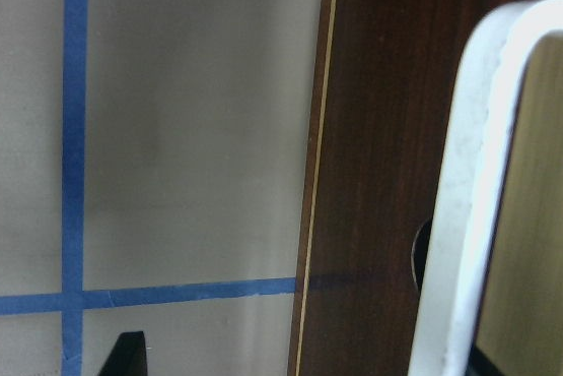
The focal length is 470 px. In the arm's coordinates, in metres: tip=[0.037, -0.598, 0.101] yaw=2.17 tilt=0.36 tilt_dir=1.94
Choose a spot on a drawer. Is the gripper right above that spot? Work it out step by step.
Drawer: pixel (377, 179)
Going straight down, the gripper lands at: (206, 242)
Gap right in the image ≈ 0.063 m
Gap up in the image ≈ 0.042 m
Image right, in the arm's axes = (cos(yaw), sin(yaw)) = (cos(2.17), sin(2.17)) = (-0.564, 0.826)
Image up, in the arm's axes = (-sin(yaw), cos(yaw)) = (-0.826, -0.564)
Move = gap right × image right + gap up × image up = 0.063 × (-0.564, 0.826) + 0.042 × (-0.826, -0.564) = (-0.070, 0.028) m
Target = tip + move = (0.037, -0.598) + (-0.070, 0.028) = (-0.033, -0.570) m
Distance to move = √((-0.070)² + 0.028²) = 0.075 m
Lined up (within 0.02 m)? 0.075 ≥ 0.02, so no
